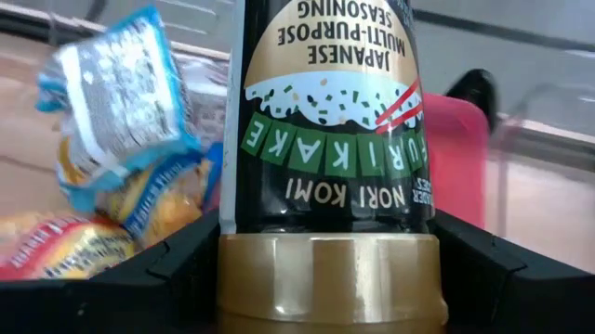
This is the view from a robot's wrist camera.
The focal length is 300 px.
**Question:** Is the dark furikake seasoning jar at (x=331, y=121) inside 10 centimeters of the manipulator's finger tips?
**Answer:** Yes.

